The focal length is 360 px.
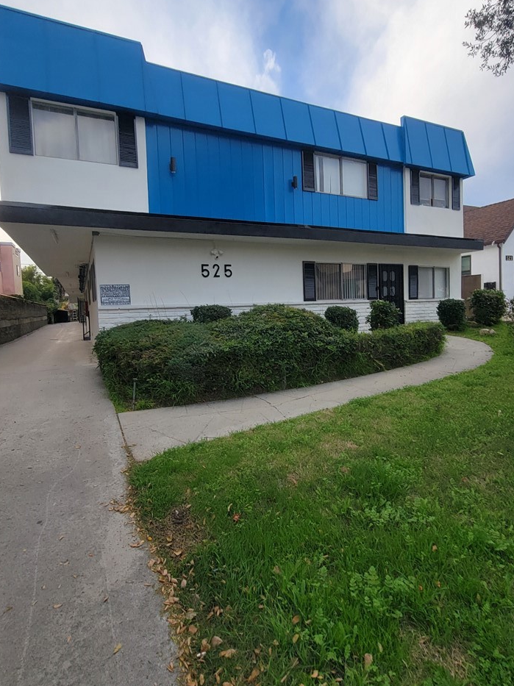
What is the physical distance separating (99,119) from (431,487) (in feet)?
34.3

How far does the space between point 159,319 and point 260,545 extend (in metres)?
8.10

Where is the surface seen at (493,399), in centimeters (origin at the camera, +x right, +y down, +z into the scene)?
(338, 80, 519)

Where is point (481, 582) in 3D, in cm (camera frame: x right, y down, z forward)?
(123, 131, 202)

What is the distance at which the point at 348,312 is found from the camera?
36.3 feet

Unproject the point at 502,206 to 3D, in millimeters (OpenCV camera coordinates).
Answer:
(17116, -9552, 24800)

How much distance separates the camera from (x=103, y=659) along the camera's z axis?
177 cm

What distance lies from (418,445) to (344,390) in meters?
2.49

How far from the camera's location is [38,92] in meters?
8.02

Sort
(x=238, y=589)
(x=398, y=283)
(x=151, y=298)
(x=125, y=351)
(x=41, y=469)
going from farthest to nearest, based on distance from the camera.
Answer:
1. (x=398, y=283)
2. (x=151, y=298)
3. (x=125, y=351)
4. (x=41, y=469)
5. (x=238, y=589)

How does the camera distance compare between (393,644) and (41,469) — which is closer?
(393,644)

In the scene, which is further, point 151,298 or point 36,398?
point 151,298

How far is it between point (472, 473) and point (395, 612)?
70.9 inches

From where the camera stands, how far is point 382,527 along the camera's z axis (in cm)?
253

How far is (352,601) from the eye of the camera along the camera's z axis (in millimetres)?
1950

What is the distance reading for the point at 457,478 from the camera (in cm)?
313

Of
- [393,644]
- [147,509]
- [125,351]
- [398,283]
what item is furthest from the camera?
[398,283]

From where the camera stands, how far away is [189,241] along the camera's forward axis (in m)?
10.4

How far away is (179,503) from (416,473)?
204 cm

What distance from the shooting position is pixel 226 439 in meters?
4.28

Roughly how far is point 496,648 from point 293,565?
39.7 inches

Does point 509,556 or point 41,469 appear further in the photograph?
point 41,469

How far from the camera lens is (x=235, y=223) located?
10.3m
